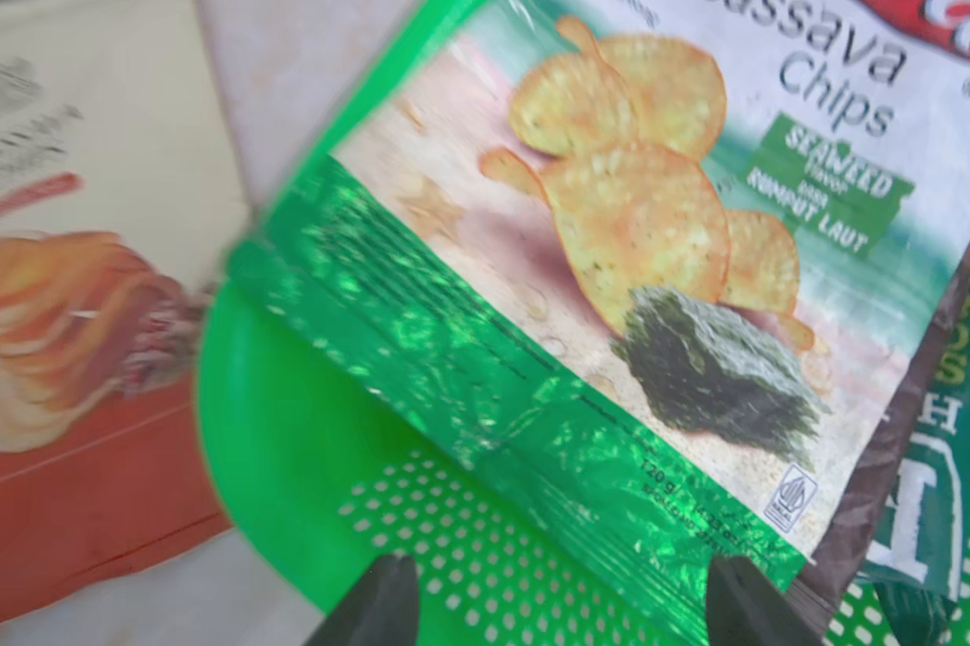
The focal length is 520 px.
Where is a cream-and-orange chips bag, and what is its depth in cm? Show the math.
Pixel: (34, 174)
Edge pixels: (23, 2), (61, 597)
Span in pixels = sqrt((61 - 23)^2 + (597 - 2)^2) = 596 px
Real span: about 27.8 cm
Depth = focal length * real span / span in pixels = 520 * 27.8 / 596 = 24.3 cm
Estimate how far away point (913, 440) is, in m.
0.167
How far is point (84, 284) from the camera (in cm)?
24.1
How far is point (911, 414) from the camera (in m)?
0.158
